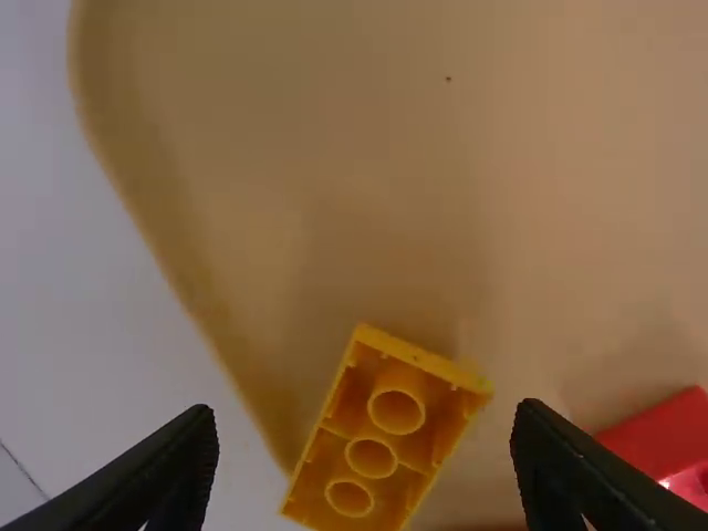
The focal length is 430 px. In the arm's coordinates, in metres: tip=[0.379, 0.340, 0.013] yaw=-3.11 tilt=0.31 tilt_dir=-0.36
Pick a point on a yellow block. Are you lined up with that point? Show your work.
Yellow block: at (372, 437)
Going straight down, the gripper lands at: (373, 409)
Error right in the image ≈ 0.000 m
Error up in the image ≈ -0.008 m
Image right, in the arm's axes = (cos(yaw), sin(yaw)) = (cos(-3.11), sin(-3.11)) = (-1.000, -0.032)
Image up, in the arm's axes = (-sin(yaw), cos(yaw)) = (0.032, -1.000)
Move = error right × image right + error up × image up = 0.000 × (-1.000, -0.032) + (-0.008) × (0.032, -1.000) = (0.000, 0.008) m
Goal = tip + move = (0.379, 0.340) + (0.000, 0.008) = (0.379, 0.348) m
Length of the move = √(0.000² + 0.008²) = 0.008 m
Lined up (within 0.02 m)? 0.008 < 0.02, so yes
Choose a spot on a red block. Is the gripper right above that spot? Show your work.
Red block: at (668, 443)
Going straight down, the gripper lands at: (373, 409)
Error right in the image ≈ 0.067 m
Error up in the image ≈ -0.008 m
Image right, in the arm's axes = (cos(yaw), sin(yaw)) = (cos(-3.11), sin(-3.11)) = (-1.000, -0.032)
Image up, in the arm's axes = (-sin(yaw), cos(yaw)) = (0.032, -1.000)
Move = error right × image right + error up × image up = 0.067 × (-1.000, -0.032) + (-0.008) × (0.032, -1.000) = (-0.067, 0.006) m
Goal = tip + move = (0.379, 0.340) + (-0.067, 0.006) = (0.312, 0.346) m
Length of the move = √((-0.067)² + 0.006²) = 0.067 m
Lined up (within 0.02 m)? 0.067 ≥ 0.02, so no
